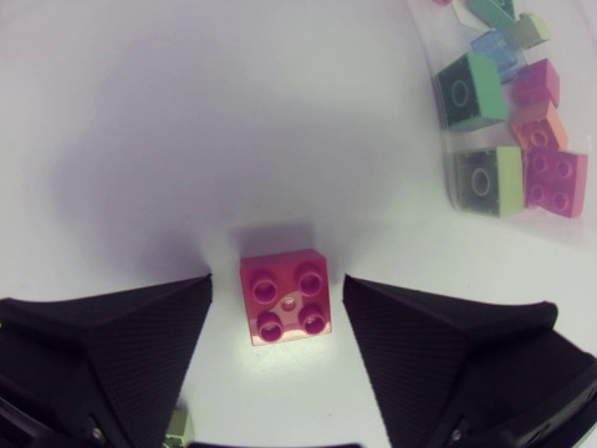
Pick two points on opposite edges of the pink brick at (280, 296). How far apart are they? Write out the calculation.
Real span ≈ 3.0 cm
Edges: (245, 302), (327, 290)
Apparent span = √((327 − 245)² + (302 − 290)²) = 83 px
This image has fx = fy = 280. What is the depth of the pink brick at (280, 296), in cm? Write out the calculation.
Depth = focal length × real span ÷ apparent span = 280 × 3.0 ÷ 83 = 10.1 cm
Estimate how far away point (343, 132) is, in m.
0.118
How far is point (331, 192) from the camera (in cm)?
11.9
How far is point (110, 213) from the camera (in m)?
0.106
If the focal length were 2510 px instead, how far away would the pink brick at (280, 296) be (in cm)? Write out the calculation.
Depth = focal length × real span ÷ apparent span = 2510 × 3.0 ÷ 83 = 90.7 cm
